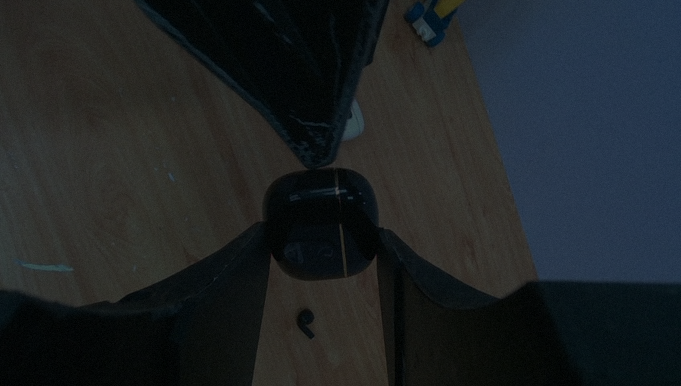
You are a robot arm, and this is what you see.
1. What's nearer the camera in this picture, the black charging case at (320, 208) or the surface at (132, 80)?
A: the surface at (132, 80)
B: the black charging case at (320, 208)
B
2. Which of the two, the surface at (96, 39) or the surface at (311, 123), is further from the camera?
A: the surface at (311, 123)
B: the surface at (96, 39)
B
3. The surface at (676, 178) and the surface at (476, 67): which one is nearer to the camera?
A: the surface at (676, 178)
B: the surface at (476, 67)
A
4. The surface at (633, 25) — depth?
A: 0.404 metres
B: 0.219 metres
A
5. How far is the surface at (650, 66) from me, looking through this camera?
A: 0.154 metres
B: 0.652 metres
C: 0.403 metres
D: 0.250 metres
C
